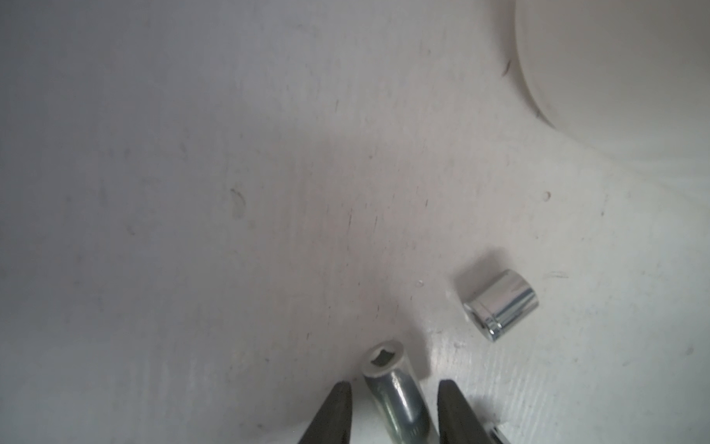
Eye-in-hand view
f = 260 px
The distance from the camera to the long chrome socket located at (393,388) is 3 inches.
From where the picture was taken, the spot at pixel (518,329) is about 4 inches away.
In this image, the depth of the short socket located at (500,305) is roughly 4 inches.
The distance between the lens and the spot at pixel (219,189) is 3 inches.
From the lens, the spot at pixel (412,350) is about 4 inches away.
Comparing the spot at pixel (338,438) with the spot at pixel (348,351), the object at greater depth is the spot at pixel (348,351).
Along the optical axis, the spot at pixel (504,438) is offset behind the spot at pixel (99,23) by 1 inch.
